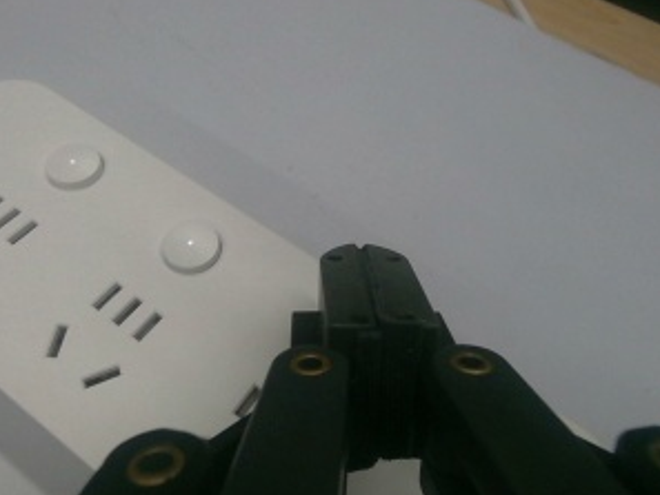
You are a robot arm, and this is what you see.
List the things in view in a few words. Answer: White power strip, black gripper, pale grey surface, bit of wood-coloured surface
Now determine: point column 41, row 243 or point column 652, row 120, which is farther from the camera? Answer in a sentence. Answer: Point column 652, row 120 is the more distant one.
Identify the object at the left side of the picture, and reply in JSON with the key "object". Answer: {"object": "white power strip"}
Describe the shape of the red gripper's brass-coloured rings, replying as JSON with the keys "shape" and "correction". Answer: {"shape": "round", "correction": "The gripper is black, not red."}
Nearer to camera: point column 425, row 211, or point column 281, row 56? Answer in a sentence. Answer: It's point column 425, row 211.
what is distance of point column 627, row 107 to the camera
Answer in a sentence. Answer: I'd estimate 9.1 inches.
Please report the distance between the lens and the strip at pixel column 38, row 289. Tell me briefly. Answer: Close to 4.3 inches.
